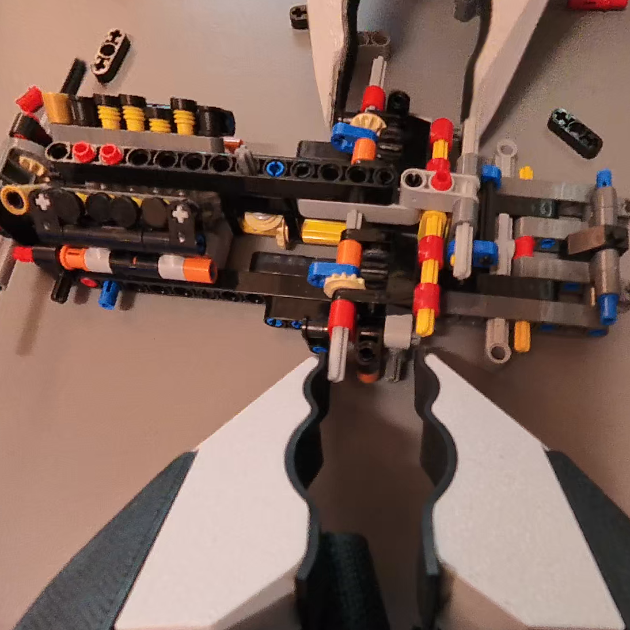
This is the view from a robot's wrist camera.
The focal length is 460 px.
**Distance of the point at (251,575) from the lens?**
about 6.5 centimeters

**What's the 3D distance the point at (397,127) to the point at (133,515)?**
about 13.8 centimeters

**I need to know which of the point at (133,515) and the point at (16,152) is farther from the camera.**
the point at (16,152)

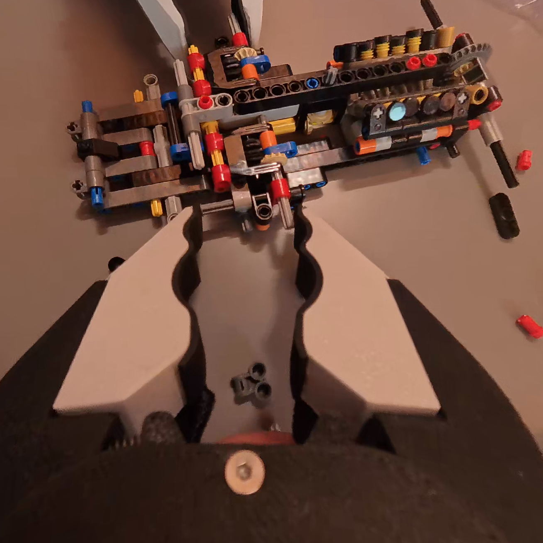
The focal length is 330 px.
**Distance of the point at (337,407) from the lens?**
about 7.2 centimeters

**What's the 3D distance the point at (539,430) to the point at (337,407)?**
about 13.7 centimeters

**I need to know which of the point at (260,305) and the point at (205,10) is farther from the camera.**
the point at (205,10)

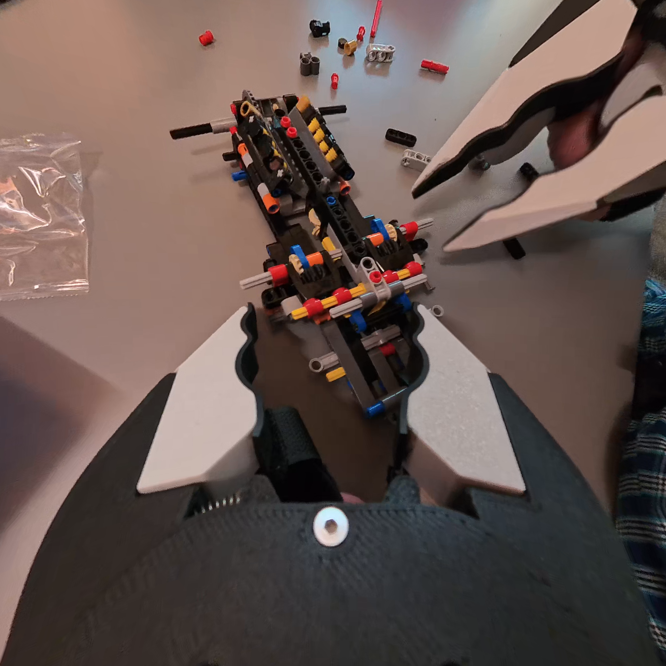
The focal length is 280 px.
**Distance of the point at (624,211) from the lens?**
about 15.1 centimeters

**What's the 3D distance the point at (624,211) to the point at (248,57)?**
about 27.4 centimeters

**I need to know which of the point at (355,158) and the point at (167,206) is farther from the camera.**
the point at (355,158)

